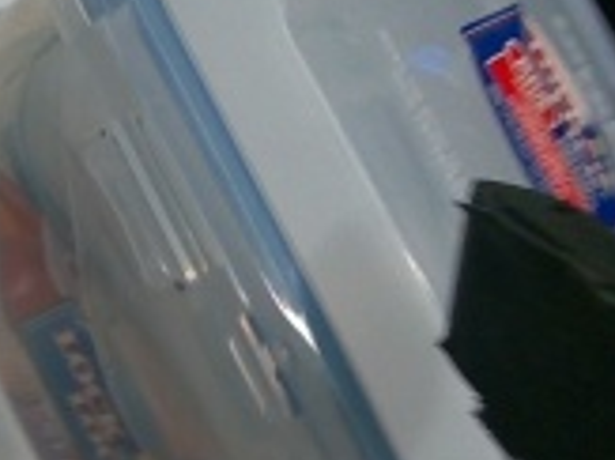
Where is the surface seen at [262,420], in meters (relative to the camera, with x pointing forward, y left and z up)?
(0.094, 0.005, -0.022)

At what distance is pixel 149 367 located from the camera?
94 mm

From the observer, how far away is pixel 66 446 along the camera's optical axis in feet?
0.380

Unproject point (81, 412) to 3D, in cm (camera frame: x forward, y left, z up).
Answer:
(10.9, 3.1, -2.5)

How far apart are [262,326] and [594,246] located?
0.036 metres

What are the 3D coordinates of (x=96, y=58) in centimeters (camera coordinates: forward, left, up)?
(8.4, 2.2, 1.8)

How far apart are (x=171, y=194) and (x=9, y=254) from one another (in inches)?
1.29

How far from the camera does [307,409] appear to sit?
3.42 inches

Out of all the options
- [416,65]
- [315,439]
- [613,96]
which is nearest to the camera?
[315,439]

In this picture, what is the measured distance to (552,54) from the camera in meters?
0.221

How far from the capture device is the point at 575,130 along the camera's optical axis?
0.218m

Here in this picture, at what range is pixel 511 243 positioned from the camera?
0.097 meters

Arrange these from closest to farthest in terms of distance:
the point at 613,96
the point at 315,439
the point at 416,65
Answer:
1. the point at 315,439
2. the point at 416,65
3. the point at 613,96

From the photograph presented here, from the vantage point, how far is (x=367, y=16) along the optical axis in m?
0.161

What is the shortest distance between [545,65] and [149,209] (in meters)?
0.156

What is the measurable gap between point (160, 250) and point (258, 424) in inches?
0.92

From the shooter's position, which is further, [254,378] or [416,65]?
[416,65]

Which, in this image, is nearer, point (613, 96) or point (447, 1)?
point (447, 1)

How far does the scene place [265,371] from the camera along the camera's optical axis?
8.7 centimetres

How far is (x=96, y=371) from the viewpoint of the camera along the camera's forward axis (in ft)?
0.333
